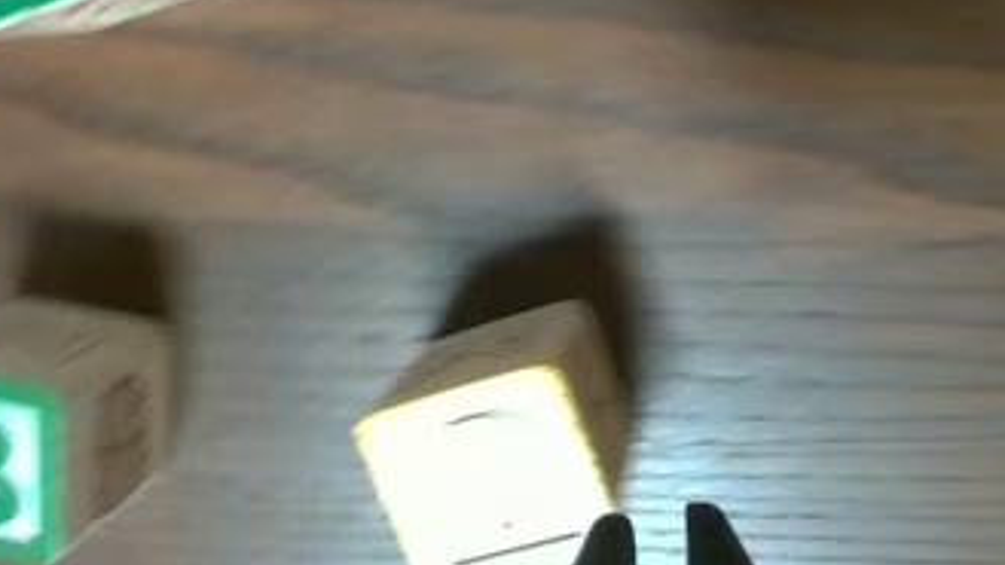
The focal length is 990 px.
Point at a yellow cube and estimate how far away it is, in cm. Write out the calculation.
Location: (496, 432)
Opposite edges: (379, 497), (624, 412)
Span in the image = sqrt((624 - 379)**2 + (497 - 412)**2) = 259 px
Actual span ~ 4.0 cm
Depth = focal length * actual span / span in the image = 990 * 4.0 / 259 = 15.3 cm
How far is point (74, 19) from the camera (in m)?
0.145
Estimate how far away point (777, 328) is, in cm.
16.1
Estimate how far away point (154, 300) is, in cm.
17.2
